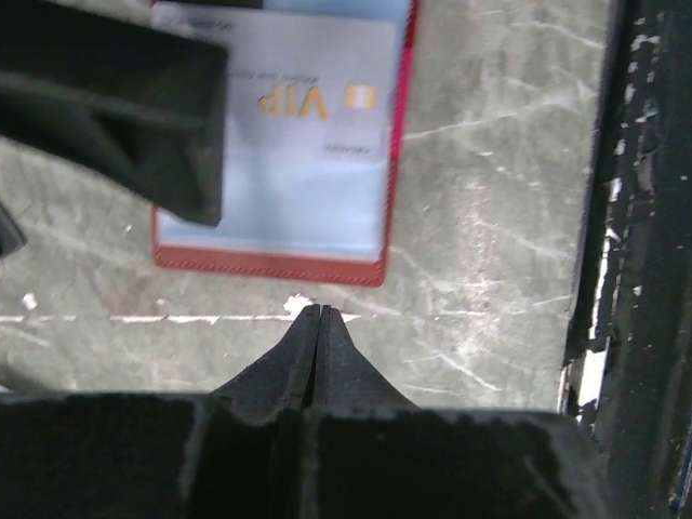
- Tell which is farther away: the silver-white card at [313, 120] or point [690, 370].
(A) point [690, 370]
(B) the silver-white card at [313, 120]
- A
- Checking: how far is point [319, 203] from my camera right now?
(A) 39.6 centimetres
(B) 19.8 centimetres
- B
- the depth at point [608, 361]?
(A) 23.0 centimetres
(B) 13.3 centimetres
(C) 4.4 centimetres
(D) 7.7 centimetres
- A
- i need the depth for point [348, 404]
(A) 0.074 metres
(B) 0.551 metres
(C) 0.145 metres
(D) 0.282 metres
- A
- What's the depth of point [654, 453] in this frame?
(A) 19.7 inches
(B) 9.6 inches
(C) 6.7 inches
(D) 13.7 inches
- B
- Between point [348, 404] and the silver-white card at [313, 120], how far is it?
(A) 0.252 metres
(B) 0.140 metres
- B
